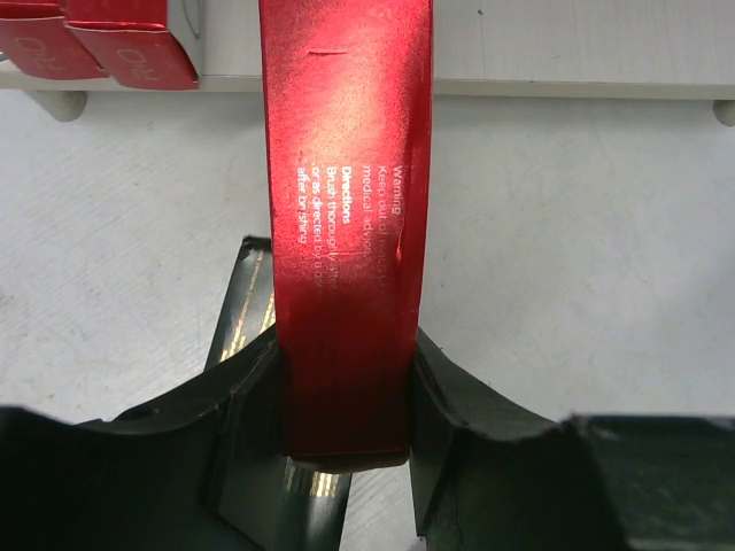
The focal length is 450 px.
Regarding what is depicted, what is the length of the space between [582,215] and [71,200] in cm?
33.2

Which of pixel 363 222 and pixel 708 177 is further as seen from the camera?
pixel 708 177

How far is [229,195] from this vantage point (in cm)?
28.6

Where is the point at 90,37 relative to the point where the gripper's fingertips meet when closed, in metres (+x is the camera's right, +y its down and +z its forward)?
(-0.107, -0.116, 0.033)

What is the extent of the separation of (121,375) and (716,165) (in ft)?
1.401

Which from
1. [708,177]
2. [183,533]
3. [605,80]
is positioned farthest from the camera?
[708,177]

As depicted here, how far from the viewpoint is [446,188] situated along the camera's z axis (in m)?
0.300

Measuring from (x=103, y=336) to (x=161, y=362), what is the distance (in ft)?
0.123

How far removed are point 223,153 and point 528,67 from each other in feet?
0.619

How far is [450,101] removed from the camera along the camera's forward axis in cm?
30.8

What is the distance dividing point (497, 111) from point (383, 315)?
25.0cm

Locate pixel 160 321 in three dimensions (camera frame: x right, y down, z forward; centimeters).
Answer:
(-12.4, 2.5, 27.3)

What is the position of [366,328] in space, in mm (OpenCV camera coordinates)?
(0, 12, 113)

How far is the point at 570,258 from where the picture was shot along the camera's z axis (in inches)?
11.96

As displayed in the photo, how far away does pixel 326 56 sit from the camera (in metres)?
0.102

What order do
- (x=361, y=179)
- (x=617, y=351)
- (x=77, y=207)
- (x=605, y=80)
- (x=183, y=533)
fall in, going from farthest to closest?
(x=617, y=351), (x=77, y=207), (x=605, y=80), (x=361, y=179), (x=183, y=533)

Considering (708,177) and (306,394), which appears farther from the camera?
(708,177)

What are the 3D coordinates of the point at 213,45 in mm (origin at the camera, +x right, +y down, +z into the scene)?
(-78, -120, 229)

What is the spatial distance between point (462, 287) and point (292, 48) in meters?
0.216

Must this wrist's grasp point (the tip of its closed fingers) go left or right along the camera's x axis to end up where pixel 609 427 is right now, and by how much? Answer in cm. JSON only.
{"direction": "right", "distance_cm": 2.3}

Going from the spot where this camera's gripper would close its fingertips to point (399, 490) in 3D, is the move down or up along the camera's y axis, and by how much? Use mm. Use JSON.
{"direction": "down", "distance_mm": 112}

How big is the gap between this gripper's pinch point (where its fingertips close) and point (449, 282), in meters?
0.157

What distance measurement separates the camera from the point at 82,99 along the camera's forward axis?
277 millimetres

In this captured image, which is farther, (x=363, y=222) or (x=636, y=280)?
(x=636, y=280)

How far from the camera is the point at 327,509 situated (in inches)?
8.93

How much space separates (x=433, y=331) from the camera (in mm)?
289

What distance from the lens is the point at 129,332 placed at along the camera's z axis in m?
0.271
